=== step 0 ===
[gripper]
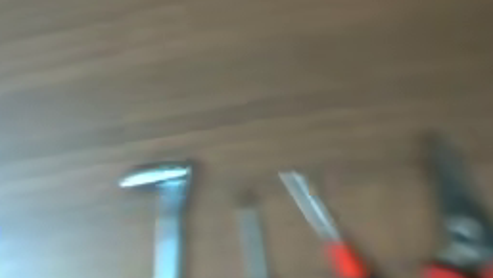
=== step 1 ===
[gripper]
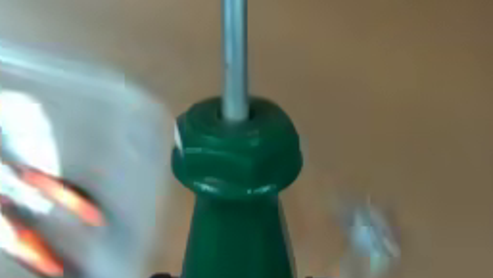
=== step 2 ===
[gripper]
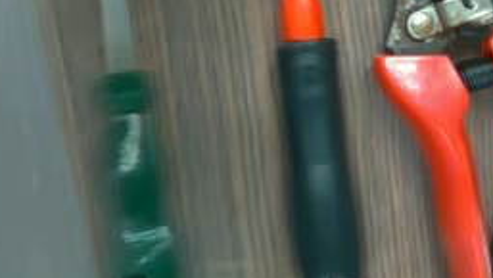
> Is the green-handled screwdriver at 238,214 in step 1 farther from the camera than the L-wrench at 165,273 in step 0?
no
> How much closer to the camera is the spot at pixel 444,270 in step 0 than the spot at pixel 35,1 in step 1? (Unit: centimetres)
8.4 centimeters
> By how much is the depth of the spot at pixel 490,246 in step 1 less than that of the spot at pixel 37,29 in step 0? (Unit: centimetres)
7.3 centimeters
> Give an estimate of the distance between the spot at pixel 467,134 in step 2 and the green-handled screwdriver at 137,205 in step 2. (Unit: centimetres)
~10.0 centimeters
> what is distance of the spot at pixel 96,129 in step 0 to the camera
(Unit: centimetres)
~42.4 centimeters
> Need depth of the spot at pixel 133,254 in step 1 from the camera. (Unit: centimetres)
~39.2 centimeters
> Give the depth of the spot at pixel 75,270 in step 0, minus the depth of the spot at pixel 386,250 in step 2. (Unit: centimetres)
20.4 centimeters
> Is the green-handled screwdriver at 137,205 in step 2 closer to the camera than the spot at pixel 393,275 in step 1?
yes
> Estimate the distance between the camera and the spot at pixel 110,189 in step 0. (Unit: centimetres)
~41.2 centimeters
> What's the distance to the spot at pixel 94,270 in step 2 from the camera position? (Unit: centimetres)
~19.1 centimeters
